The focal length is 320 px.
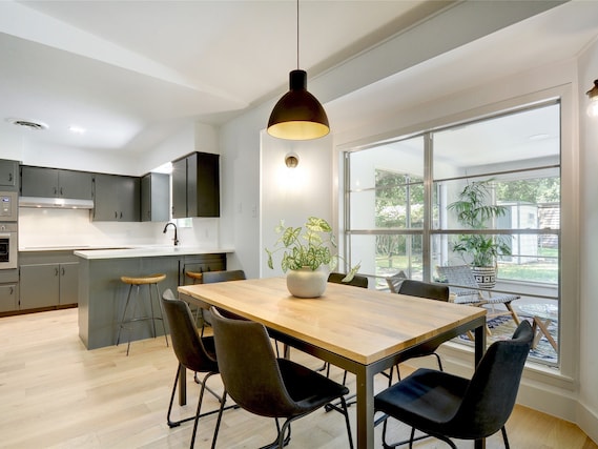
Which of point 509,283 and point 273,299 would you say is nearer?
point 273,299

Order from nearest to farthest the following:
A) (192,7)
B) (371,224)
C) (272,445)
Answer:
(272,445), (192,7), (371,224)

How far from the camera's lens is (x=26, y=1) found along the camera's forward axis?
2.08 m

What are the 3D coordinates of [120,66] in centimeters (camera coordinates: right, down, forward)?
(-143, -126, 257)

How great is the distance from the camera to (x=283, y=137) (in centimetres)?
220

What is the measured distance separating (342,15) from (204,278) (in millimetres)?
2156

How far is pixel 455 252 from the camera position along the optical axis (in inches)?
111

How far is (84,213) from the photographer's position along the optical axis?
18.3 ft

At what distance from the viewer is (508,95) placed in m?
2.35

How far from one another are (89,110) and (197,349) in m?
3.23

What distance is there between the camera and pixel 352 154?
3630mm

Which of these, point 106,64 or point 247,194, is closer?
point 106,64

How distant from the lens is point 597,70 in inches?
73.0

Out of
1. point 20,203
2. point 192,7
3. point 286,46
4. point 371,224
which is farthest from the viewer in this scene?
point 20,203

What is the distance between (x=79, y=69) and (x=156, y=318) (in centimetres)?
245

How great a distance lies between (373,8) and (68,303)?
5.37m

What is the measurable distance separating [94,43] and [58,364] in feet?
8.84

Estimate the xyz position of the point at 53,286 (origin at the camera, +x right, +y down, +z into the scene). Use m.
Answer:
(-3.55, 0.89, 4.62)

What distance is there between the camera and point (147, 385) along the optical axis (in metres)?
2.47

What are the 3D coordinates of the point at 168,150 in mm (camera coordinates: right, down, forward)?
(-1899, -1072, 4687)

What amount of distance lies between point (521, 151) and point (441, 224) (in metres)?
0.80

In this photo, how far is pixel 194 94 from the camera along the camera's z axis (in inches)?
124

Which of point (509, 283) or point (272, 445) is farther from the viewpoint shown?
point (509, 283)
